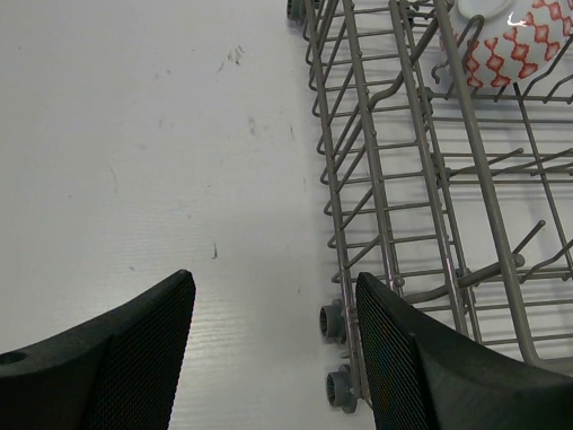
Query: Along the approach axis only, how far from the fingertips to the dish rack near (496,205)?
Result: 30 millimetres
Query: how far to the red lattice near (521,50) from the fingertips
(A) 349 millimetres
(B) 198 millimetres
Result: (A) 349 millimetres
Query: Sideways, where's the dish rack near (496,205) compared to the fingertips?
(A) left: 82 millimetres
(B) right: 82 millimetres
Result: (B) right: 82 millimetres
